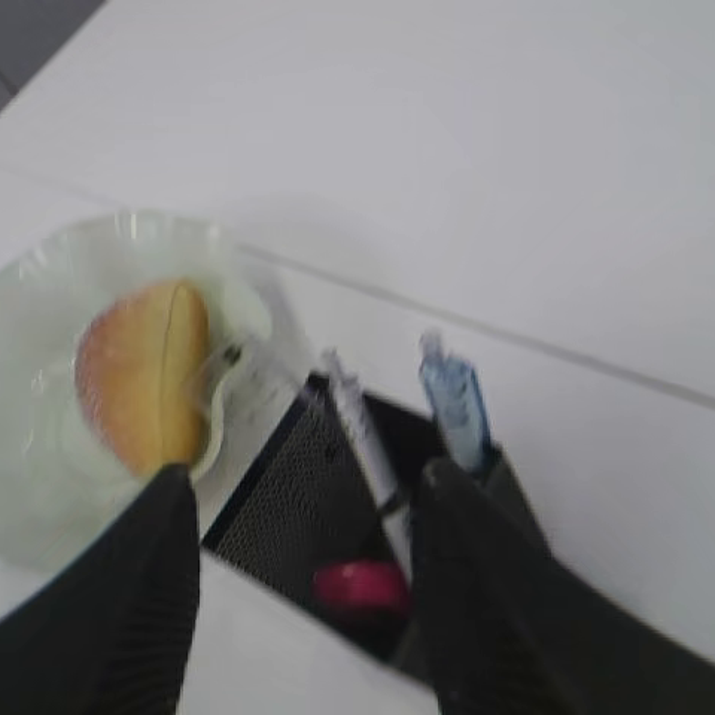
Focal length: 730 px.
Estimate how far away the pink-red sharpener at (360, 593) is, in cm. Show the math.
True span ≈ 1.9 cm
Opposite edges: (359, 561), (361, 614)
Span in pixels = √((361 − 359)² + (614 − 561)²) = 53 px
Distance from the camera = focal length × true span / span in pixels = 730 × 1.9 / 53 = 26.2 cm
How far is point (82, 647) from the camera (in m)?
0.070
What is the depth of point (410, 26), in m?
0.522
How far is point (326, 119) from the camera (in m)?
0.499
